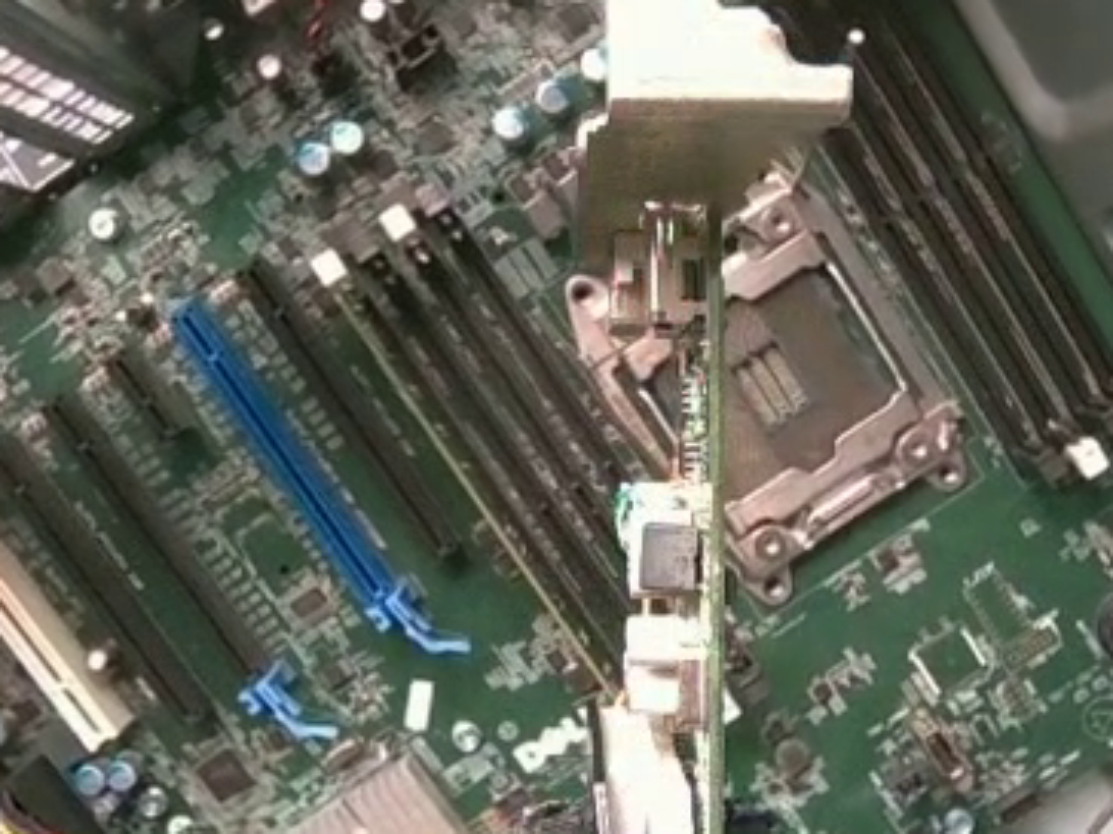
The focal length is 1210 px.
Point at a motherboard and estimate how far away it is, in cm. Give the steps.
Pixel: (240, 475)
Edge pixels: (86, 799), (1023, 139)
Apparent size = sqrt((1023 - 86)**2 + (799 - 139)**2) = 1146 px
True size ~ 30.5 cm
Distance from the camera = focal length * true size / apparent size = 1210 * 30.5 / 1146 = 32.2 cm
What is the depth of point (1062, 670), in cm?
33.5
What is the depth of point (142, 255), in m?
0.310
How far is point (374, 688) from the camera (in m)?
0.328
